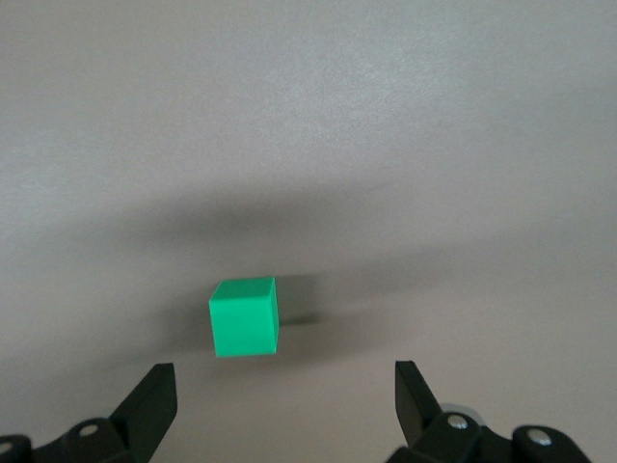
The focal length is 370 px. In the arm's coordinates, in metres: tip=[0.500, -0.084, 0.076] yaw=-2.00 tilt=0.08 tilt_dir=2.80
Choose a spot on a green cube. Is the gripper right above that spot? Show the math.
Green cube: at (243, 304)
Going straight down, the gripper lands at: (291, 302)
Gap right in the picture ≈ -0.025 m
Gap up in the picture ≈ 0.012 m
Picture right, in the arm's axes = (cos(yaw), sin(yaw)) = (cos(-2.00), sin(-2.00)) = (-0.416, -0.909)
Picture up, in the arm's axes = (-sin(yaw), cos(yaw)) = (0.909, -0.416)
Move = gap right × picture right + gap up × picture up = -0.025 × (-0.416, -0.909) + 0.012 × (0.909, -0.416) = (0.021, 0.018) m
Target = tip + move = (0.500, -0.084) + (0.021, 0.018) = (0.521, -0.066) m
Length of the move = √(0.021² + 0.018²) = 0.028 m
Lined up (within 0.02 m)? 0.028 ≥ 0.02, so no
